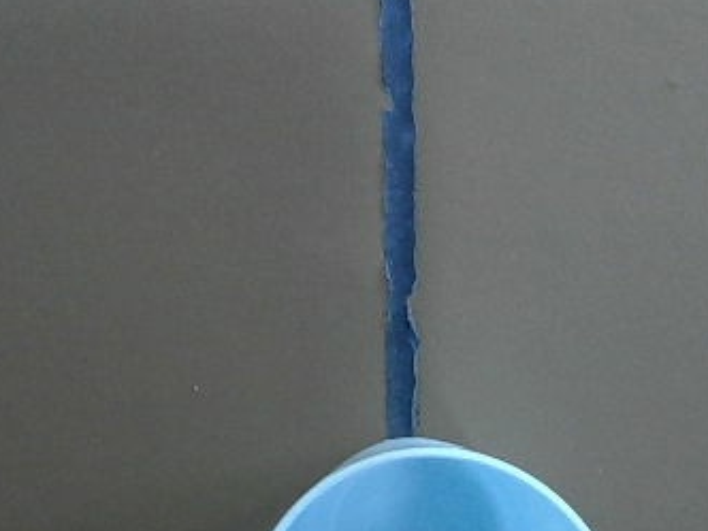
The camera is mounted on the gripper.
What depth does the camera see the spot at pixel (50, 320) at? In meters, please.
Close to 0.287 meters.

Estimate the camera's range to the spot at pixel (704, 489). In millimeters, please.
Looks like 283 millimeters.

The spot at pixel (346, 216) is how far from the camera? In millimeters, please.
Close to 286 millimeters.

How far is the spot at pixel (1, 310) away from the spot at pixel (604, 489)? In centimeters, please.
Around 18.1 centimeters.

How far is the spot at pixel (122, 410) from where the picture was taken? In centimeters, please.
I'd say 28.7 centimeters.

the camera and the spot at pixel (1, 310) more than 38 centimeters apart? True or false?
False.

